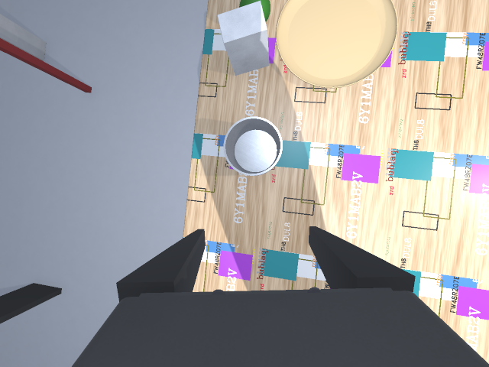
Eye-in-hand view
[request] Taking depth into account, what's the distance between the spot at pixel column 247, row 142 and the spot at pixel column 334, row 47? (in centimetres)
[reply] Approximately 24.1 cm
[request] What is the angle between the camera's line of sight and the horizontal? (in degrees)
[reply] Approximately 82°
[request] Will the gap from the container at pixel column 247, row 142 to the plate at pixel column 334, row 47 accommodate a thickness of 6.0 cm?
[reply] Yes
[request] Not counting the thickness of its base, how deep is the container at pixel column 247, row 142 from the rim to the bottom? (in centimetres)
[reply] Approximately 5.4 cm
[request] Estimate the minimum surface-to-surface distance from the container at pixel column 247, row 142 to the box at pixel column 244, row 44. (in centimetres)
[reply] Approximately 10.6 cm
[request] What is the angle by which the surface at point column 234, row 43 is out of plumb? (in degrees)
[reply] Approximately 1°
